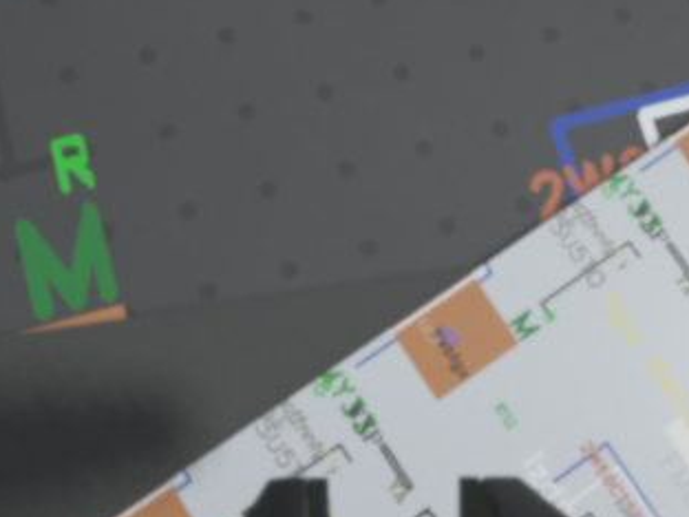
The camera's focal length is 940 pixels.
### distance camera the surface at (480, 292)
0.154 m

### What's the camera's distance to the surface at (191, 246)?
0.150 m

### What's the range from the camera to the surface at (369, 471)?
0.150 m

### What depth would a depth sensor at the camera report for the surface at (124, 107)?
0.150 m

